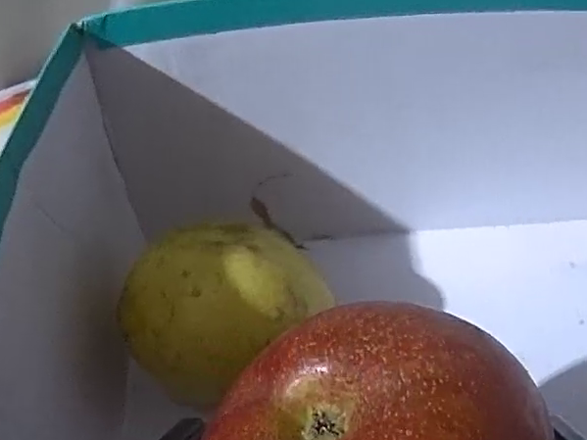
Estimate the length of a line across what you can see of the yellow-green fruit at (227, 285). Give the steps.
Real size ≈ 6.0 cm
Opposite edges: (138, 363), (286, 236)
Size in the image = sqrt((286 - 138)^2 + (363 - 236)^2) = 195 px
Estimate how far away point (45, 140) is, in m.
0.184
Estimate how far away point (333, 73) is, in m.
0.230
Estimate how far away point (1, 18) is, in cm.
32.4
